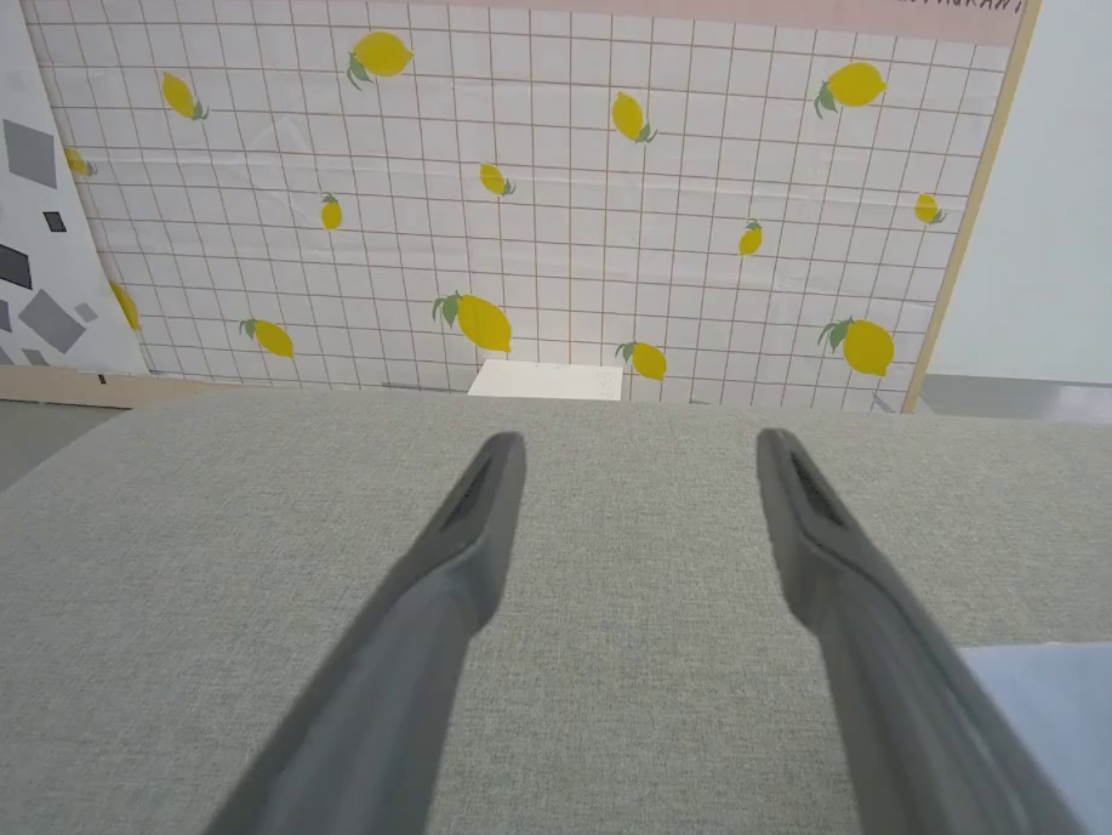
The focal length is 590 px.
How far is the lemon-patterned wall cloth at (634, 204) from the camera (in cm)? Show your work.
Actual size: about 124.4 cm
Opposite edges: (76, 180), (961, 219)
Size in pixels = sqrt((961 - 76)^2 + (219 - 180)^2) = 886 px
Depth = focal length * actual size / size in pixels = 590 * 124.4 / 886 = 82.8 cm
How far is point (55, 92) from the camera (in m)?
0.750
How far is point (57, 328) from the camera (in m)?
0.935
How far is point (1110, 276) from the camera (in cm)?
101.0
